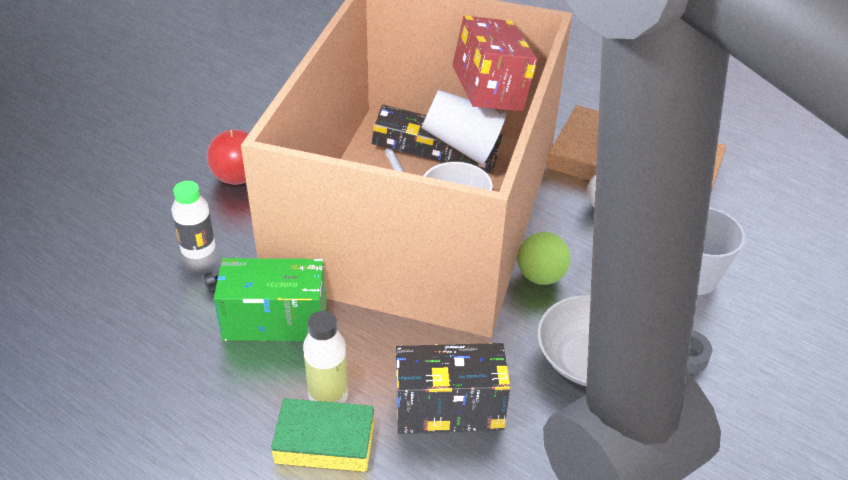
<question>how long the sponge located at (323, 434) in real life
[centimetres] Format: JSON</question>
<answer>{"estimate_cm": 10.1}</answer>
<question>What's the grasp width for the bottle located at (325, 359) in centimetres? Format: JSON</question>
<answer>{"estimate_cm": 4.3}</answer>
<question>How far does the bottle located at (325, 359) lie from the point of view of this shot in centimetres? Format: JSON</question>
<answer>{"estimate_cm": 96.3}</answer>
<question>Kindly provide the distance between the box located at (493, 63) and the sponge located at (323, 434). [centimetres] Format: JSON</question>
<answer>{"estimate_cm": 49.7}</answer>
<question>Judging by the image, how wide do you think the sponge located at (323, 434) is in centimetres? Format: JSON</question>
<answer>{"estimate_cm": 6.8}</answer>
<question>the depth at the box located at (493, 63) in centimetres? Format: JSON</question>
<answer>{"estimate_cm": 114.0}</answer>
